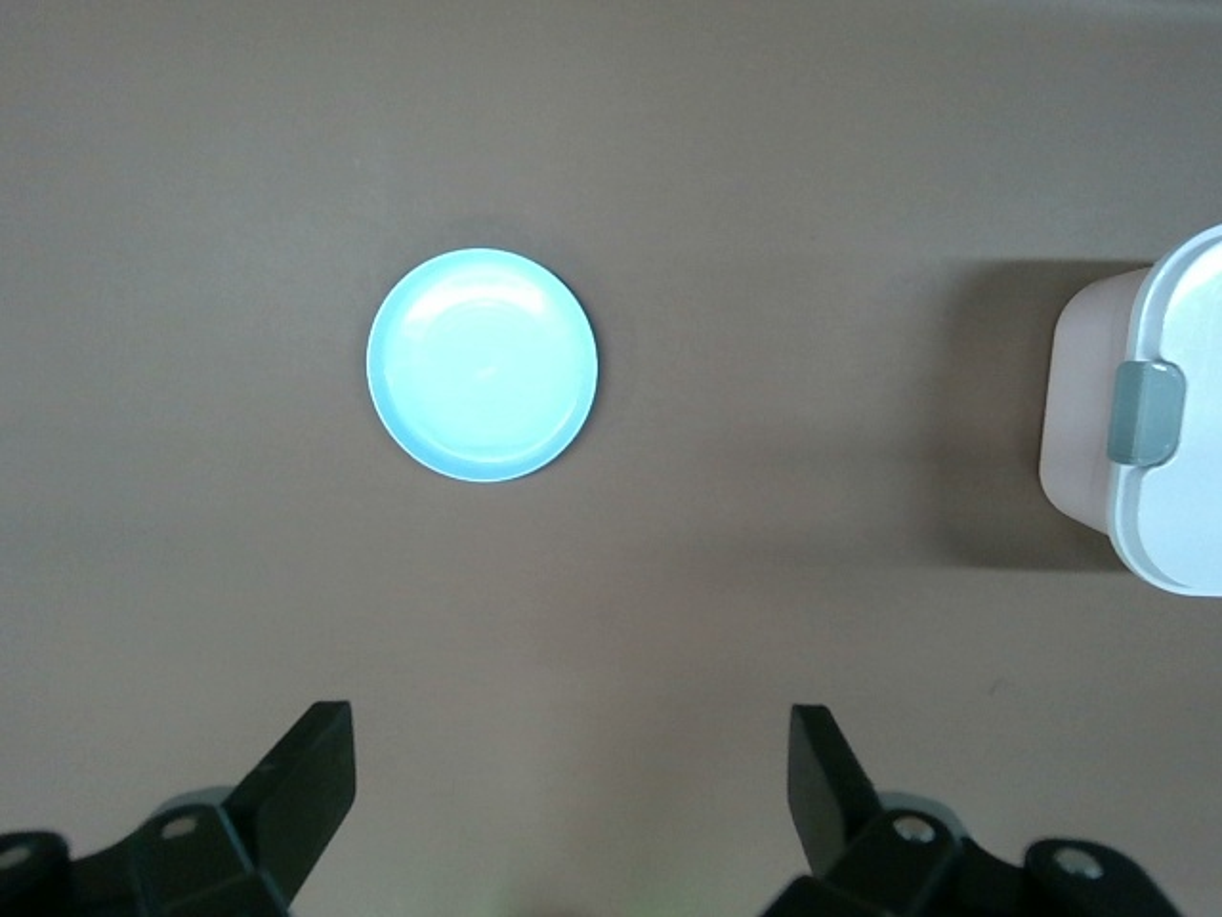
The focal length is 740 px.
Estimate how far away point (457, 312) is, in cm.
59.7
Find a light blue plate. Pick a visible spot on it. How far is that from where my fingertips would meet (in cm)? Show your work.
Where the fingertips would meet: pixel (570, 746), depth: about 16.4 cm
Light blue plate: pixel (482, 363), depth: about 60.4 cm
Forward = object depth - fingertip depth = 60.4 - 16.4 = 44.0 cm
Right of the fingertips: about -10.0 cm
Down from the fingertips: about -14.6 cm
Total distance = sqrt(forward^2 + right^2 + down^2) = sqrt(44.0^2 + (-10.0)^2 + (-14.6)^2) = 47.4 cm
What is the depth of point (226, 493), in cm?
62.7
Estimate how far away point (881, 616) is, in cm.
64.0
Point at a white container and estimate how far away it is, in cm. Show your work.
Location: (1131, 459)
Edges: (1131, 274), (1131, 568)
Size in pixels = 568 - 274 = 294 px
True size: about 20.0 cm
Depth = focal length * true size / size in pixels = 740 * 20.0 / 294 = 50.3 cm
